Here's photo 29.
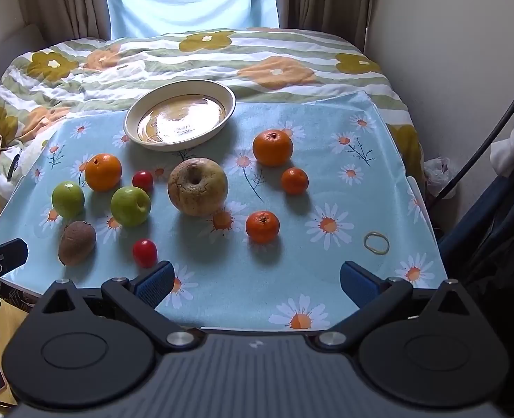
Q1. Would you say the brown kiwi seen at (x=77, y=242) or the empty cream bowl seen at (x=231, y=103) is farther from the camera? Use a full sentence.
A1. Comparing the brown kiwi seen at (x=77, y=242) with the empty cream bowl seen at (x=231, y=103), the object at greater depth is the empty cream bowl.

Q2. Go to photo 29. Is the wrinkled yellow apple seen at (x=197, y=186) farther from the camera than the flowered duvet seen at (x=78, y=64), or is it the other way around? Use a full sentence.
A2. Of the wrinkled yellow apple seen at (x=197, y=186) and the flowered duvet seen at (x=78, y=64), the more distant from the viewpoint is the flowered duvet.

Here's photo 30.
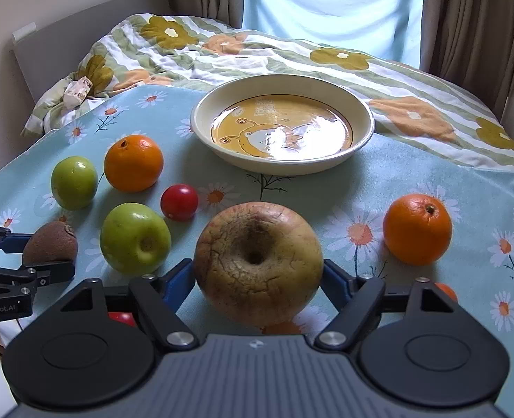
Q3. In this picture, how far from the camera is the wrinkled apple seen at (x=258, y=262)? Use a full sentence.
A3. The camera's distance to the wrinkled apple seen at (x=258, y=262) comes out to 11.7cm.

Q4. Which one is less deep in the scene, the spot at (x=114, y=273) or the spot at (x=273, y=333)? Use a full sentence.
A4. Of the spot at (x=114, y=273) and the spot at (x=273, y=333), the camera is closer to the spot at (x=273, y=333).

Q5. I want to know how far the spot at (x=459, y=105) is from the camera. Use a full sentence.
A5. The camera's distance to the spot at (x=459, y=105) comes out to 73.0cm.

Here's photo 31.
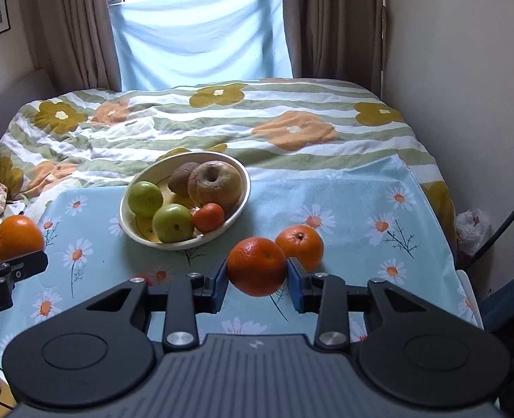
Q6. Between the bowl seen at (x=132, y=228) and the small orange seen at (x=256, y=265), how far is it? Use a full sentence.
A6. The distance separating the small orange seen at (x=256, y=265) and the bowl seen at (x=132, y=228) is roughly 27.5cm.

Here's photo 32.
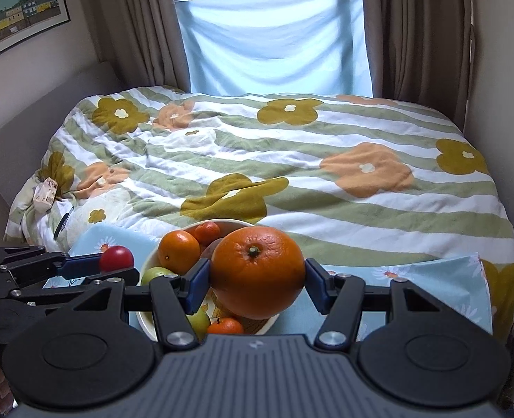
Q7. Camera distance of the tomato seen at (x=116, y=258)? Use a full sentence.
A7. The camera depth at the tomato seen at (x=116, y=258) is 19.2cm.

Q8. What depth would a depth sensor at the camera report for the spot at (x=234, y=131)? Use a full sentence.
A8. The depth of the spot at (x=234, y=131) is 100.4cm.

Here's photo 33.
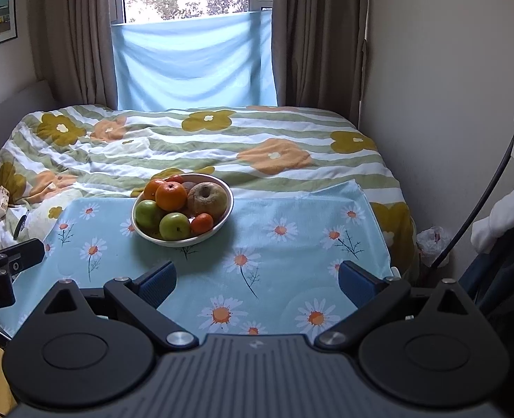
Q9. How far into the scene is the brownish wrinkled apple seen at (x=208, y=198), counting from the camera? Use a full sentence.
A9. Seen from the camera, the brownish wrinkled apple seen at (x=208, y=198) lies at a depth of 44.7cm.

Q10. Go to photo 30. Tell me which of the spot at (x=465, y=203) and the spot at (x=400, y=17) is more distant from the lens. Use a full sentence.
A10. Of the two, the spot at (x=465, y=203) and the spot at (x=400, y=17), the farther is the spot at (x=400, y=17).

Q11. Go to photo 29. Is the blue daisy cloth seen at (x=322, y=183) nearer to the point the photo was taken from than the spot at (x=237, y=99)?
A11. Yes.

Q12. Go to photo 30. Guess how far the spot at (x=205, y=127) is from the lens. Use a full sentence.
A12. The camera depth at the spot at (x=205, y=127) is 27.4cm.

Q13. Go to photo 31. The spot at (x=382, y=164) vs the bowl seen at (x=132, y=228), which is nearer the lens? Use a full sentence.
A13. From the camera's viewpoint, the closer of the spot at (x=382, y=164) and the bowl seen at (x=132, y=228) is the bowl seen at (x=132, y=228).

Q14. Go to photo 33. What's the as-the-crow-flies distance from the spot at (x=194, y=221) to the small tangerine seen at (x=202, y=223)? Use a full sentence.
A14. The straight-line distance between the spot at (x=194, y=221) and the small tangerine seen at (x=202, y=223) is 1.5cm.

